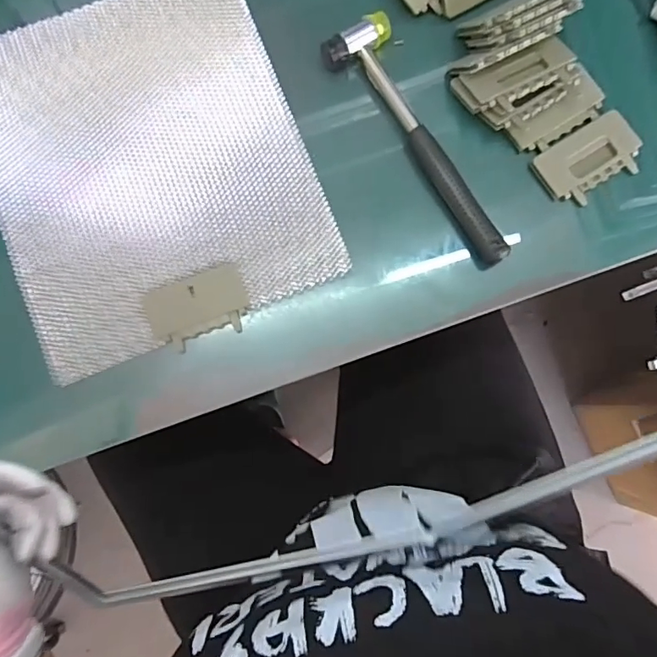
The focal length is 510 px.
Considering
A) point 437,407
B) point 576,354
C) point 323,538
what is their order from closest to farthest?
point 323,538
point 437,407
point 576,354

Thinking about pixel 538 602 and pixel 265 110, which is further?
pixel 265 110

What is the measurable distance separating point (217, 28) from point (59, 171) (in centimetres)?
19.4

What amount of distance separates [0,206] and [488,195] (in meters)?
0.583

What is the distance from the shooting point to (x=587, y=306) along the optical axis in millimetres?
1095

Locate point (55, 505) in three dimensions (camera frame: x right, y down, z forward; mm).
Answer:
(-193, 125, 343)

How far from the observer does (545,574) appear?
0.267 m

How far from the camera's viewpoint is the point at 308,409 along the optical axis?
110.4 centimetres

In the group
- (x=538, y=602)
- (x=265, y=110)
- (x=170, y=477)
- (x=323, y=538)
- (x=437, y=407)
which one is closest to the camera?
(x=538, y=602)

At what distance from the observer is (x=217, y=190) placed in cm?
45.2

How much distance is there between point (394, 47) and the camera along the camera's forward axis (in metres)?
0.480

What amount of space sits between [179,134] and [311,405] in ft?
2.421

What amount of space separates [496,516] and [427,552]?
0.261ft

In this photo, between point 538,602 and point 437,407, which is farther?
point 437,407

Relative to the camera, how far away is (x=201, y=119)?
0.458 metres

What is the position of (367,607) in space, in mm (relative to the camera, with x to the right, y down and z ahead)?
(20, 149, 267)

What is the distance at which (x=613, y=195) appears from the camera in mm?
675

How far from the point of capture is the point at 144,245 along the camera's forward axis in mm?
444

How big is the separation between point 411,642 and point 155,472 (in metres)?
0.496

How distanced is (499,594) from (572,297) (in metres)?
0.986

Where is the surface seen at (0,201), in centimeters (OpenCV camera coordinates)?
(-28.6, -11.0, 42.6)

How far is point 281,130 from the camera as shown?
451 millimetres
